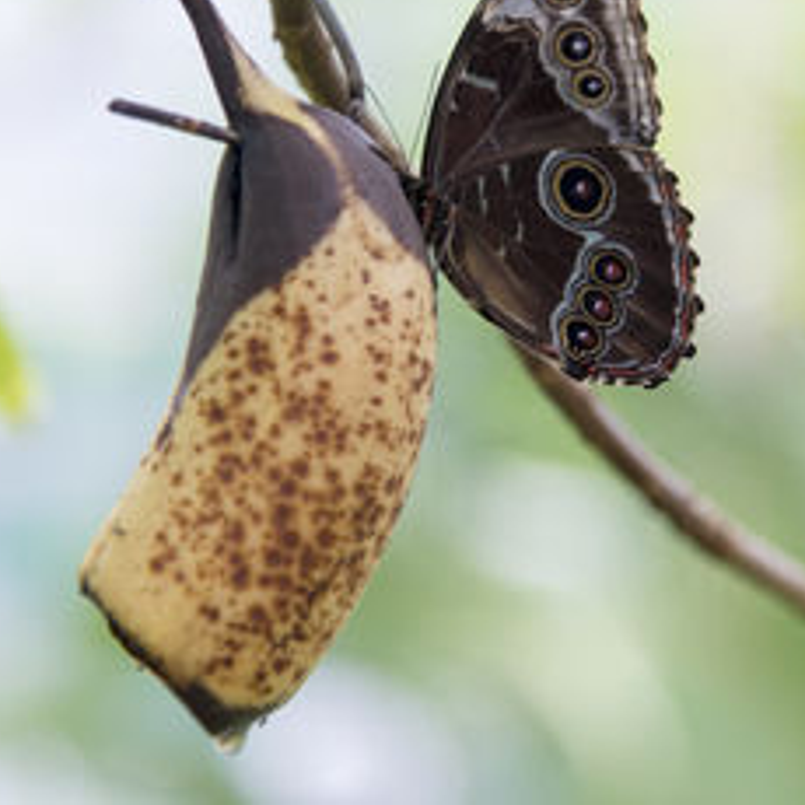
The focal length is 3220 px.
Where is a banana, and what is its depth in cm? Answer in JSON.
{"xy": [271, 400], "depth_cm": 45.9}
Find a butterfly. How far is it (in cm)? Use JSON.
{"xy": [561, 169], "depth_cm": 51.2}
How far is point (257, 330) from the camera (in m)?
0.461
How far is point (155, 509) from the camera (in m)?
0.462
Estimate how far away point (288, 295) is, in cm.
46.2
